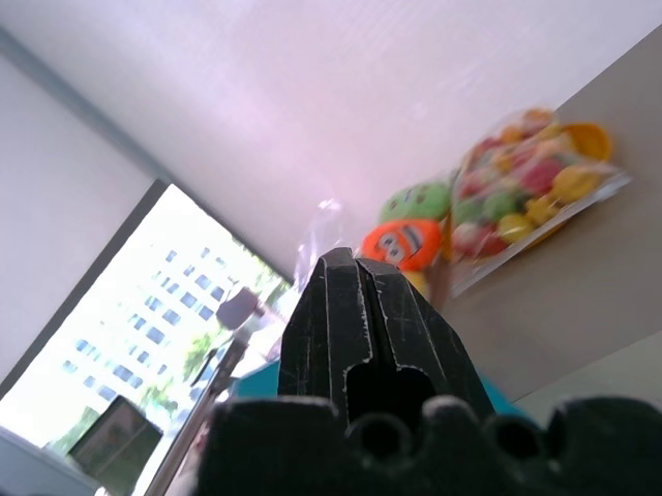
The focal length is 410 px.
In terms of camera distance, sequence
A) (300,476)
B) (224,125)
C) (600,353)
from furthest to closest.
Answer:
(224,125) → (600,353) → (300,476)

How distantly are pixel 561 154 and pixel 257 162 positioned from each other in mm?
661

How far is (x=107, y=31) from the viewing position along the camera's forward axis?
0.830 m

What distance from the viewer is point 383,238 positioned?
481mm

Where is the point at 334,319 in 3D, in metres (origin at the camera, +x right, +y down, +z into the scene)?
(0.001, 0.012, 0.068)

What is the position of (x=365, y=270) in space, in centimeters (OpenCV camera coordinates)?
(0.8, 0.5, 8.2)

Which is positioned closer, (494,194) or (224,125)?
(494,194)

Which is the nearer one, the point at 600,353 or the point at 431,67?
the point at 600,353

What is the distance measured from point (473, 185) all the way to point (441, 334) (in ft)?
1.204

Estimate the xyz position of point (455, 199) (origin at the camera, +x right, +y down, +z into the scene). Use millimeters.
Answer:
(135, -50, 427)

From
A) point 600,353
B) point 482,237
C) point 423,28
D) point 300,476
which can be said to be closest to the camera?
point 300,476

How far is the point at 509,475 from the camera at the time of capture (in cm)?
5.0

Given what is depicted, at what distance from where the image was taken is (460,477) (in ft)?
0.162

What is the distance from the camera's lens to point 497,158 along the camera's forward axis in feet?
1.318

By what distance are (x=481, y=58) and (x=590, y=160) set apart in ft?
1.032

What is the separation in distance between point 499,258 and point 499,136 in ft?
0.603

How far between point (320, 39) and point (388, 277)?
0.660 meters

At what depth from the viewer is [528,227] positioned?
0.321m

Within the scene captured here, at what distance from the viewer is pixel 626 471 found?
0.158ft

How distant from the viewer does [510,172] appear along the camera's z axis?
370 mm

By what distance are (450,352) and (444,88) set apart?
2.024ft

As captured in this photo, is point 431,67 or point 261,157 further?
point 261,157

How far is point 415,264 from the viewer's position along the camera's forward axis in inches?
17.90
